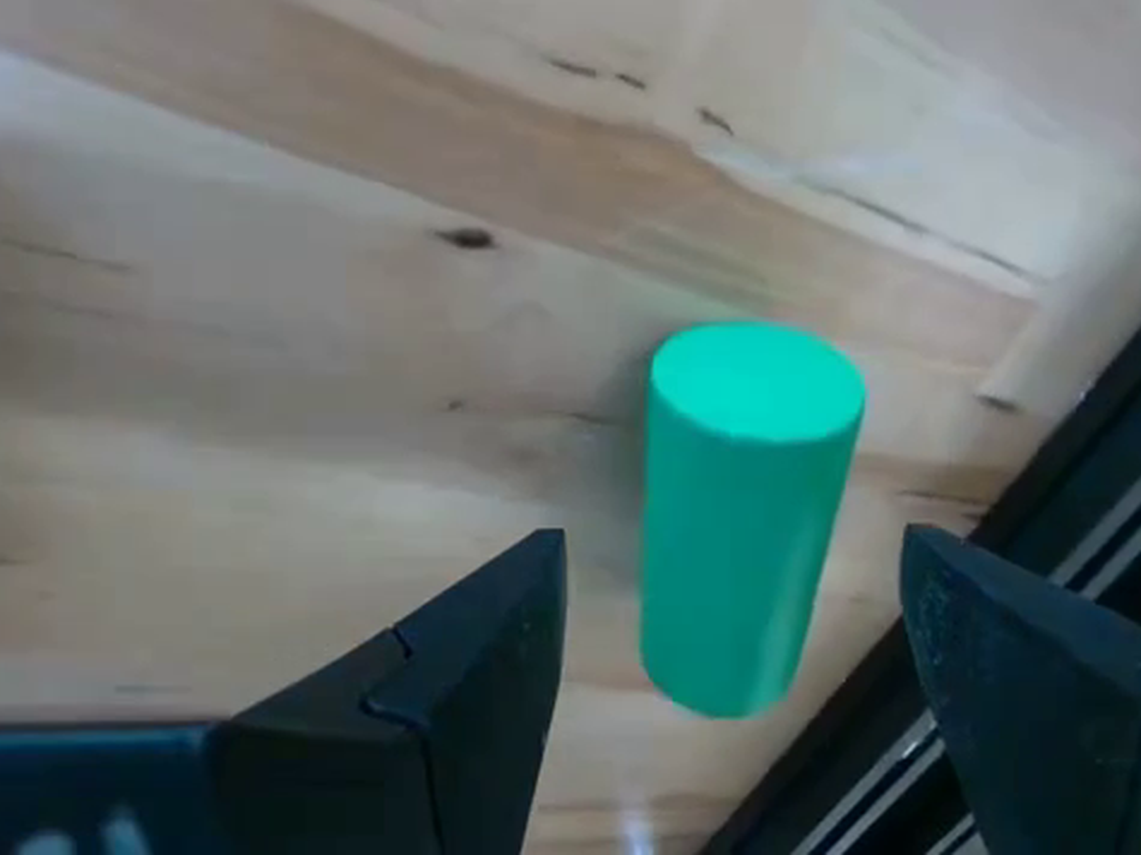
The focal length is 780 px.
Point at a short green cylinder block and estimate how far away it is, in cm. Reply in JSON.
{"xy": [743, 512], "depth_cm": 10.9}
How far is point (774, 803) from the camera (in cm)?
21.7
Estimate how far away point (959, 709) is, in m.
0.089
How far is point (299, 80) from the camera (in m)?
0.091
